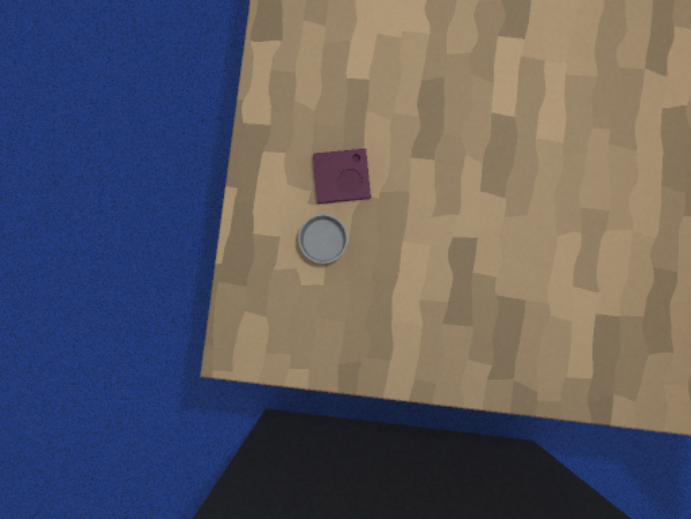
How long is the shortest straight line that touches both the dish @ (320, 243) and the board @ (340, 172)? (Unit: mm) around 18 mm
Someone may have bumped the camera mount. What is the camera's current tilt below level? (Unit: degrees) around 87°
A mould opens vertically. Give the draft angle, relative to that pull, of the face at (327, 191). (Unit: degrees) around 90°
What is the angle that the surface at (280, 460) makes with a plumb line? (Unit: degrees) around 0°
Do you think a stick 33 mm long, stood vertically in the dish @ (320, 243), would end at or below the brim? no
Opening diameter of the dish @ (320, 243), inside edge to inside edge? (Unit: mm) around 58 mm
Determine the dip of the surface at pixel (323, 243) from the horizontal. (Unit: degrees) around 0°
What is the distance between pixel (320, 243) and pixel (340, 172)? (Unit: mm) around 97 mm
